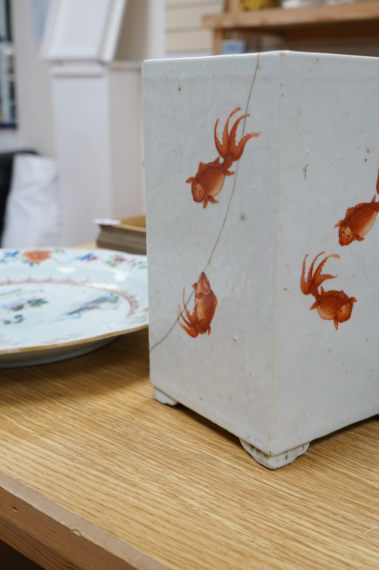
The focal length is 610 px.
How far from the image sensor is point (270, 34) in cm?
256

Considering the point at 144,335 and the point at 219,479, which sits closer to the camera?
the point at 219,479

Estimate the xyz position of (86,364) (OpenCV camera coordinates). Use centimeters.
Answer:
(-9, 7, 56)

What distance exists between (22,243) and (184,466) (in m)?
3.10

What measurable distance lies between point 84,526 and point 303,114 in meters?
0.26

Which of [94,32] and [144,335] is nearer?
[144,335]

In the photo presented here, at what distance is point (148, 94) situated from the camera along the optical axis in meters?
0.42

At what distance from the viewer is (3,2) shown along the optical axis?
3673mm

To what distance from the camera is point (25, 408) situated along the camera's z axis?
0.48 metres

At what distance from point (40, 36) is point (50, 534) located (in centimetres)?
366

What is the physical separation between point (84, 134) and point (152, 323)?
264cm

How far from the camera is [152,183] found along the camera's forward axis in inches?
17.2

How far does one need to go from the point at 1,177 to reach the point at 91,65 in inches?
36.3

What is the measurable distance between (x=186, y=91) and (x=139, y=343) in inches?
11.7

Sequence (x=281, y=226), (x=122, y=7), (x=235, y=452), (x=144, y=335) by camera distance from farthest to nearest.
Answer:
(x=122, y=7) → (x=144, y=335) → (x=235, y=452) → (x=281, y=226)

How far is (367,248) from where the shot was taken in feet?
1.30

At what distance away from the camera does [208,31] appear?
9.04 feet

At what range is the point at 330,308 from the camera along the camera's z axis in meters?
0.39

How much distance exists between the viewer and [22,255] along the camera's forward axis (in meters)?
0.77

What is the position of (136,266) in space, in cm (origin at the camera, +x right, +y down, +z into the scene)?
(-6, -2, 71)

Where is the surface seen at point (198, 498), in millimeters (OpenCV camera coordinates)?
(6, 124, 363)

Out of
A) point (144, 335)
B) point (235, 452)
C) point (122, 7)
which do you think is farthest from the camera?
point (122, 7)

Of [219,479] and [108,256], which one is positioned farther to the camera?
[108,256]
